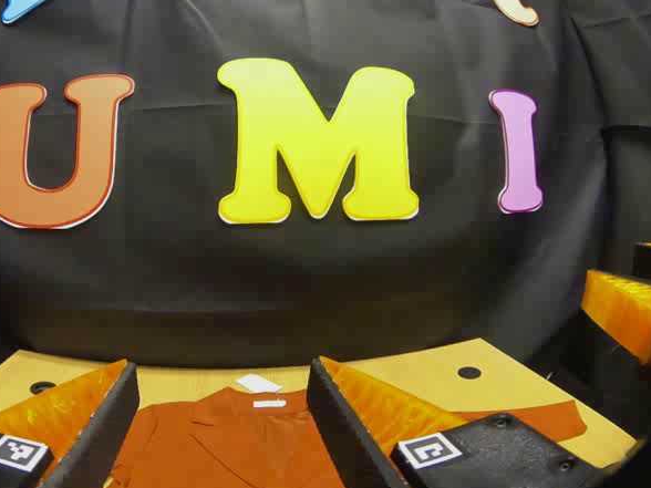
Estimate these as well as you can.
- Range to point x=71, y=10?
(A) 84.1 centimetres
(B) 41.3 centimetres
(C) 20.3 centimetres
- (B) 41.3 centimetres
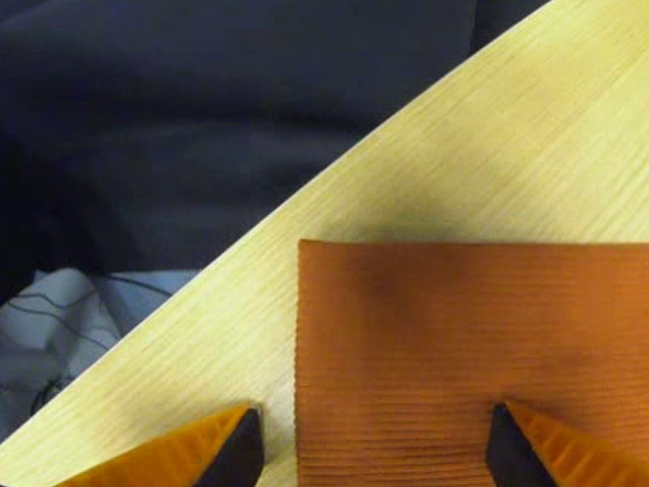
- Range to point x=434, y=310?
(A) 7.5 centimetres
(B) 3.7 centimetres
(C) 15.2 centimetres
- (C) 15.2 centimetres
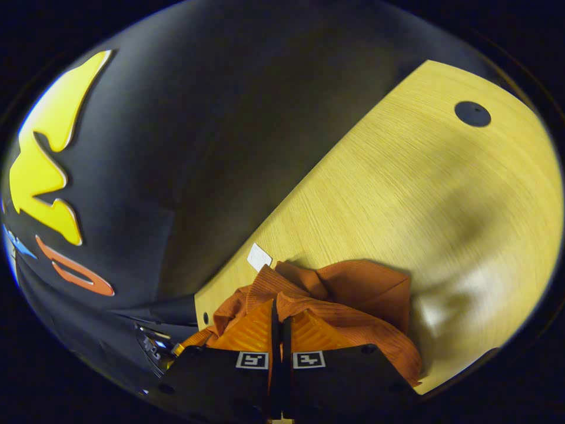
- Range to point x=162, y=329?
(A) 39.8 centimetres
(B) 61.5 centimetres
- (B) 61.5 centimetres
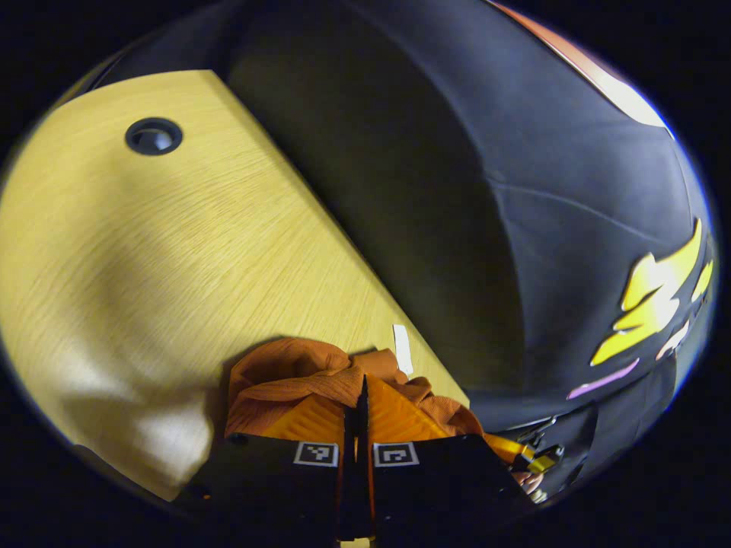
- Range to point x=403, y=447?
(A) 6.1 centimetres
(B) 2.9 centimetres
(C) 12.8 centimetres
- (A) 6.1 centimetres
